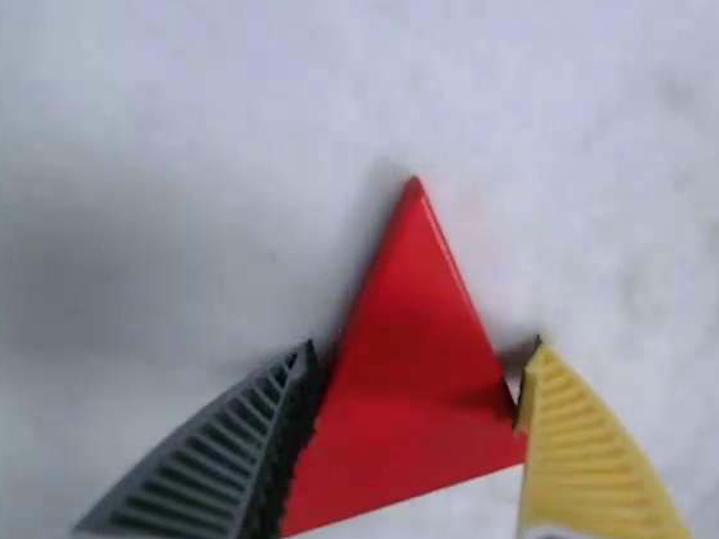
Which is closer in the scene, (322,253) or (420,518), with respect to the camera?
(322,253)

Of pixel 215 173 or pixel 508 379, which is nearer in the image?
pixel 215 173

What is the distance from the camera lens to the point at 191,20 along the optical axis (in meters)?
0.086

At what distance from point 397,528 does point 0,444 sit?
9.5 cm

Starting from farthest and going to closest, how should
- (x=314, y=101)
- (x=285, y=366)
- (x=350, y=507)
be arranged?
(x=350, y=507)
(x=285, y=366)
(x=314, y=101)

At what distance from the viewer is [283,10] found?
0.282 ft

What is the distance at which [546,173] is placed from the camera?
0.100m

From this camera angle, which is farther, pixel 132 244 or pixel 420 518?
pixel 420 518

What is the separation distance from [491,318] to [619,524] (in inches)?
1.70

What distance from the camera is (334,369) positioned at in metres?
0.115

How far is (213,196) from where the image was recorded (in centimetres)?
10.0

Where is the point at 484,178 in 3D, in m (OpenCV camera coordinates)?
(0.022, -0.016, 0.100)

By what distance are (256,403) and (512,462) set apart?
59 millimetres

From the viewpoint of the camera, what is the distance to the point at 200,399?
0.123 meters

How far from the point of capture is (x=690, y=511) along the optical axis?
0.146m

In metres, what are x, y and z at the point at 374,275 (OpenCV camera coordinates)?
(0.003, 0.001, 0.104)

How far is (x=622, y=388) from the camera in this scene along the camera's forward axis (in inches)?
4.90

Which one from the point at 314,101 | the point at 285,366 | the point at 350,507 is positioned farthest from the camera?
the point at 350,507

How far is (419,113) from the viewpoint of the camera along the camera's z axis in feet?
0.308

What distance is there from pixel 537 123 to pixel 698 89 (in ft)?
0.084

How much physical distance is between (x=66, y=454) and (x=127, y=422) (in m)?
0.018

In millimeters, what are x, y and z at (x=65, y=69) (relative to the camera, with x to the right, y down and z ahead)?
(-46, -31, 89)

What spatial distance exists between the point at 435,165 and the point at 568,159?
0.022m
